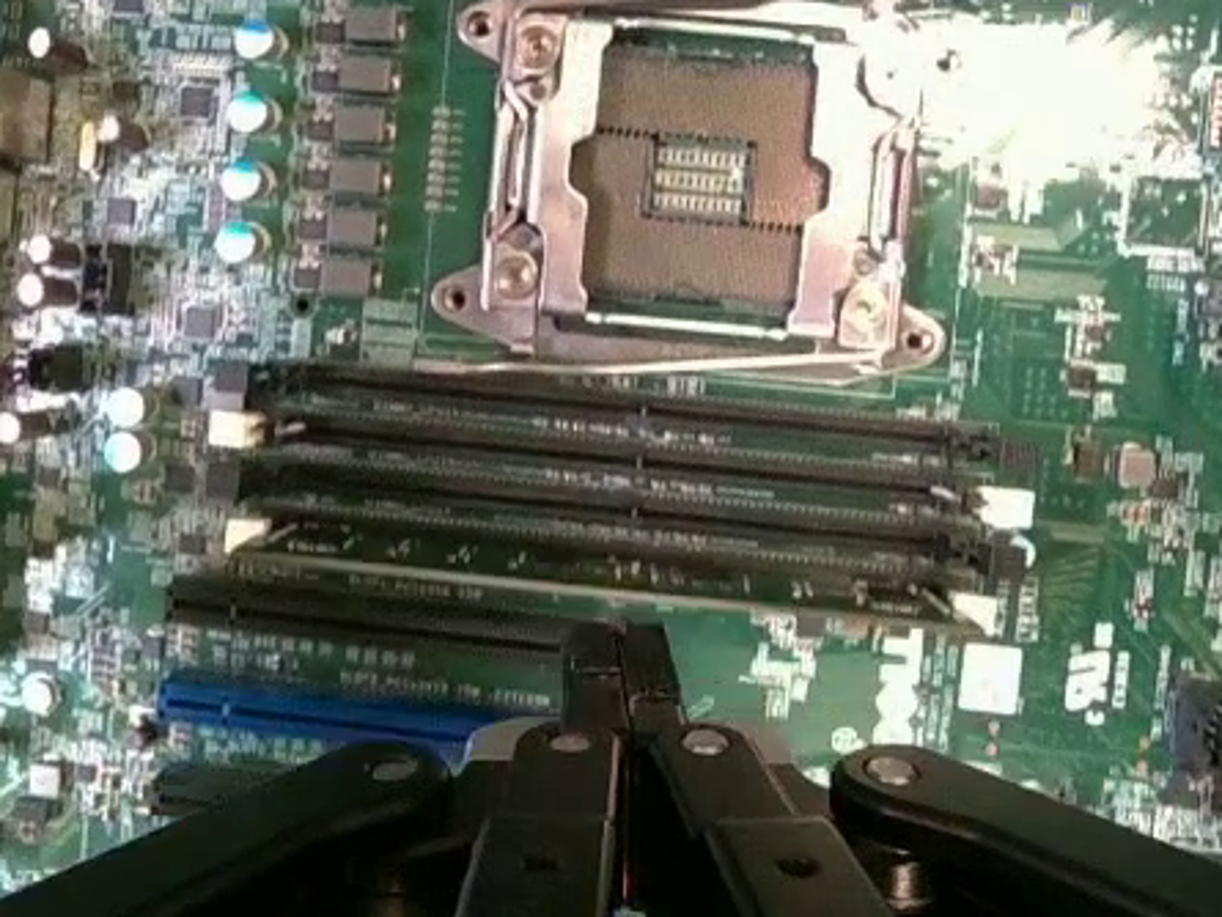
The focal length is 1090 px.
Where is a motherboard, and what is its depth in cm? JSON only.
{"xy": [1143, 308], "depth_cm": 21.1}
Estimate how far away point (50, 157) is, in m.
0.229
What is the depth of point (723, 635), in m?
0.219
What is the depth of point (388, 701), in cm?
22.4
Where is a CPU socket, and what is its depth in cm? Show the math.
Position in the image: (718, 199)
Edges: (492, 181), (913, 181)
Span in pixels = 913 - 492 = 421 px
True span ≈ 8.2 cm
Distance from the camera = focal length × true span / span in pixels = 1090 × 8.2 / 421 = 21.2 cm
